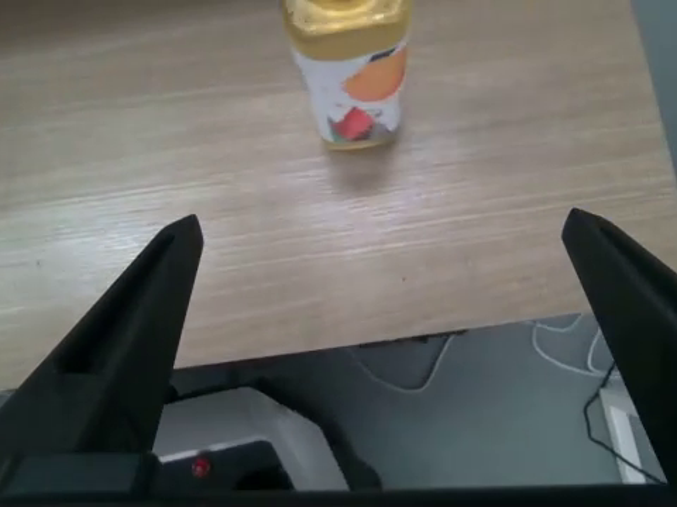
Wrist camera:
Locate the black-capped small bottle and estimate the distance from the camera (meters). no black-capped small bottle visible
